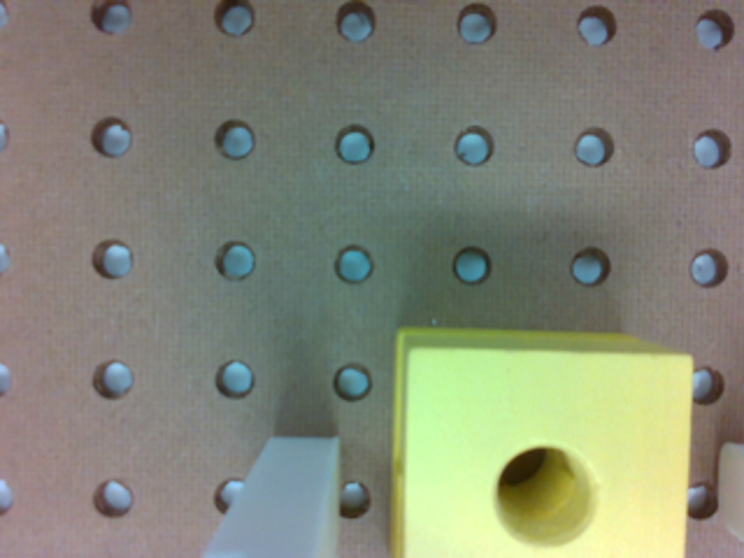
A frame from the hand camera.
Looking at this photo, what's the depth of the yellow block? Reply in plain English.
Roughly 0.123 meters from the viewpoint.

